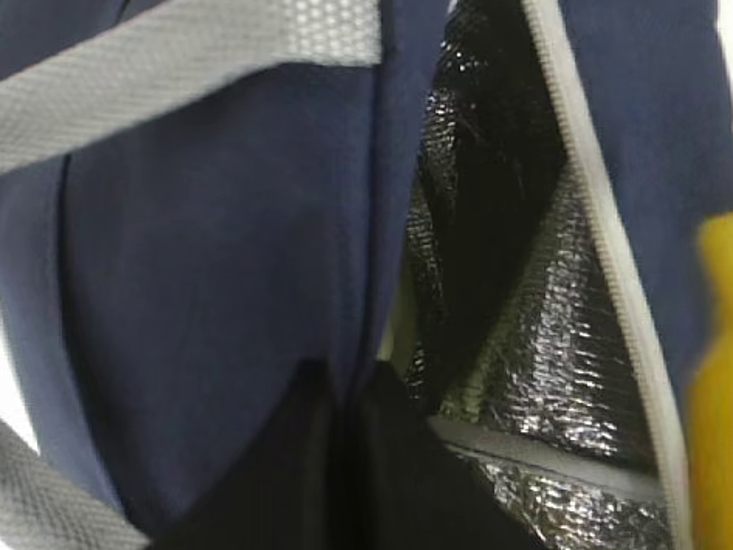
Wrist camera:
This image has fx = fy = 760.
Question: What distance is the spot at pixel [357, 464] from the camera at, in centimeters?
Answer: 10.4 centimeters

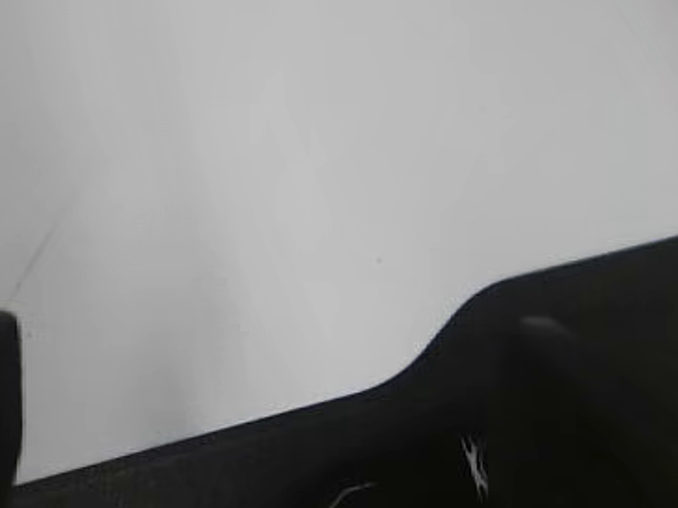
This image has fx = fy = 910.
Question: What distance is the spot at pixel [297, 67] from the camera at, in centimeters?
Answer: 34.2 centimeters

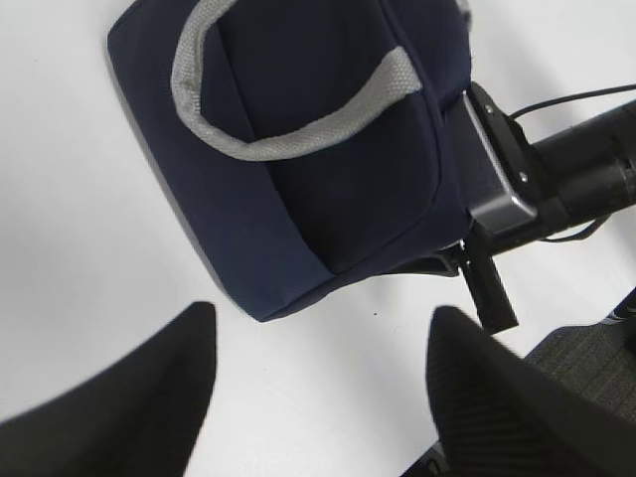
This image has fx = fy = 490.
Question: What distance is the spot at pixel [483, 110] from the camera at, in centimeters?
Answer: 22.8 centimeters

